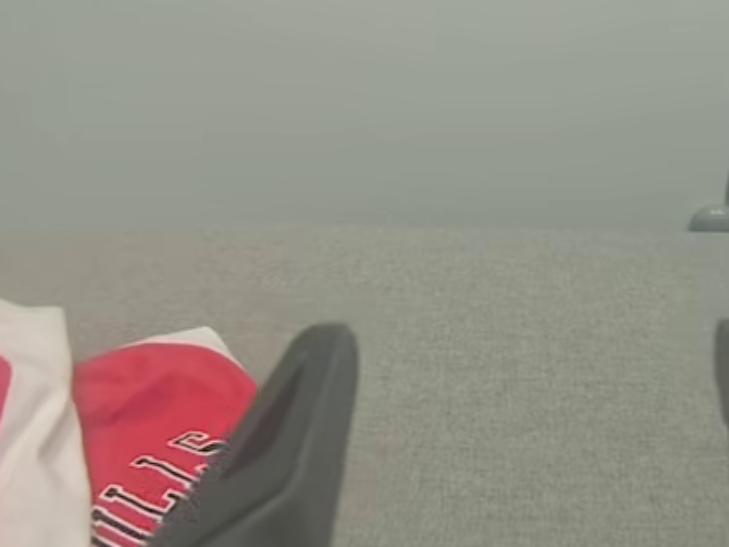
**How far is point column 32, row 149 beyond point column 516, row 59 as seen from the camera?**
4.9 inches more distance.

**checking depth order, point column 50, row 268 or point column 459, row 188 nearer the camera?**
Should be point column 50, row 268.

**From this vantage point, how far off is point column 406, row 468?**
About 11.2 inches.

**hey which is further back, point column 445, row 186 or point column 487, row 248**
The farther one is point column 445, row 186.

